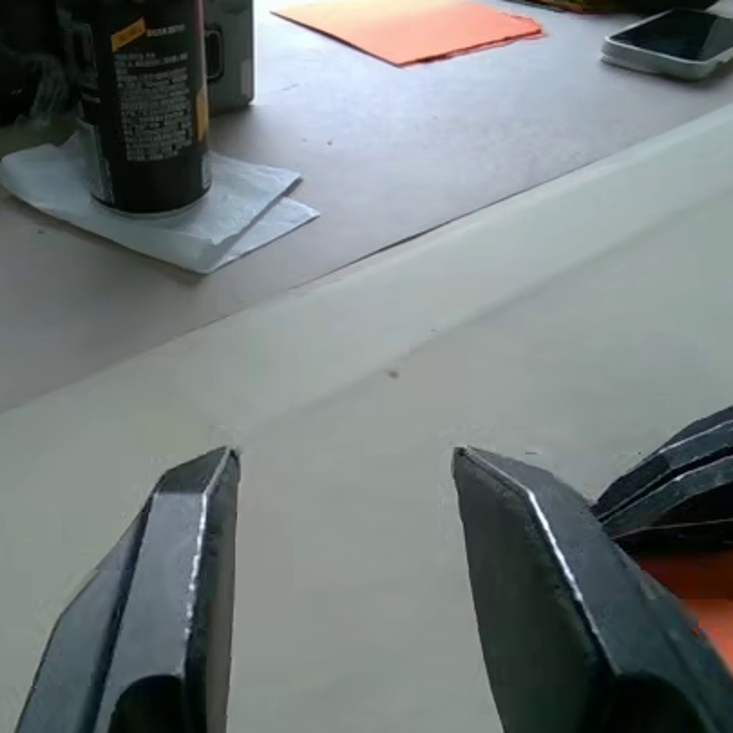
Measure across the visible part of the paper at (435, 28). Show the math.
True span ~ 17.1 cm
Endpoints: (312, 28), (540, 28)
Span in pixels = 540 - 312 = 228 px
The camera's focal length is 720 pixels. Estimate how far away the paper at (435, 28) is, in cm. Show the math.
Depth = focal length * true span / span in pixels = 720 * 17.1 / 228 = 54.0 cm
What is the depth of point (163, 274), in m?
0.290
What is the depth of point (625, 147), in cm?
38.1
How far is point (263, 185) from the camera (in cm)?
34.0
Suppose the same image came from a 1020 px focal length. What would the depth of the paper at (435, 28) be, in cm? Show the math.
Depth = focal length * true span / span in pixels = 1020 * 17.1 / 228 = 76.5 cm
